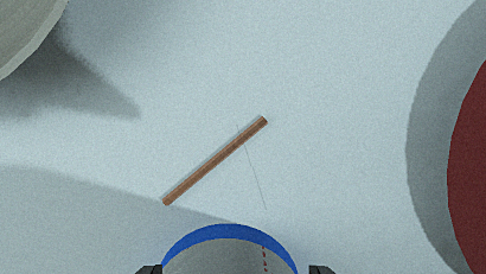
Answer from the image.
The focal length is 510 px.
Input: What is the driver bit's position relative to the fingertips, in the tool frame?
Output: 0.8 centimetres left / 0.6 centimetres up / 8.6 centimetres forward.
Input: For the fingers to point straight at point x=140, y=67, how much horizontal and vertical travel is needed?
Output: 3.8 centimetres left / 4.3 centimetres up.
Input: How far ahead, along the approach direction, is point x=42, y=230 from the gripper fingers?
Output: 9.0 centimetres.
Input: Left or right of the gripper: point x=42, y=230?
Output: Left.
